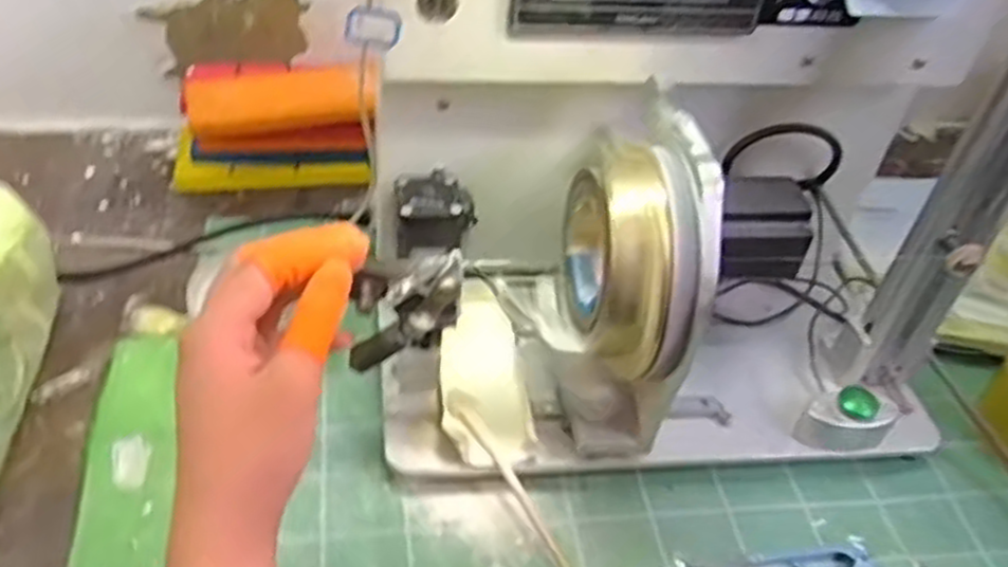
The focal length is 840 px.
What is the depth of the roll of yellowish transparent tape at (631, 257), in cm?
42.7
